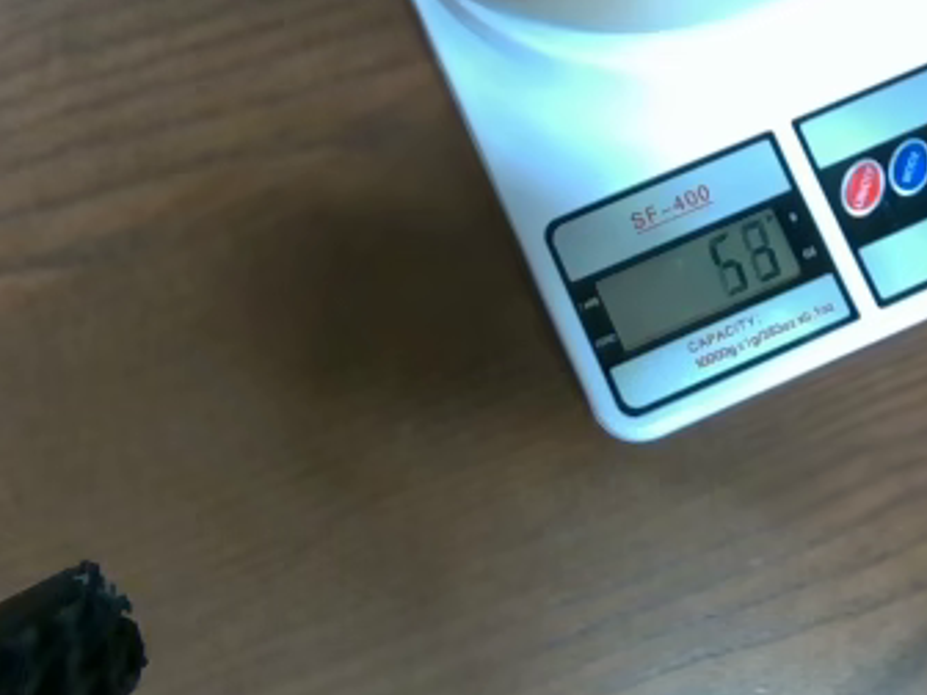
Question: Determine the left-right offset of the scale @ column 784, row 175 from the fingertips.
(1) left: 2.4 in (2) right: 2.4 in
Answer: (2)

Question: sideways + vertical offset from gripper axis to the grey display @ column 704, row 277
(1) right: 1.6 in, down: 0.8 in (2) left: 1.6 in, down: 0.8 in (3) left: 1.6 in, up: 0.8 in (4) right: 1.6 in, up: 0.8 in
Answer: (1)

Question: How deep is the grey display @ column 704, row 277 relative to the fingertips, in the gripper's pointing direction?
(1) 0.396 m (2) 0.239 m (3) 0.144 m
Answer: (3)

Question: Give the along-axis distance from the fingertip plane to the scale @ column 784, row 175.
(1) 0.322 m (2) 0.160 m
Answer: (2)

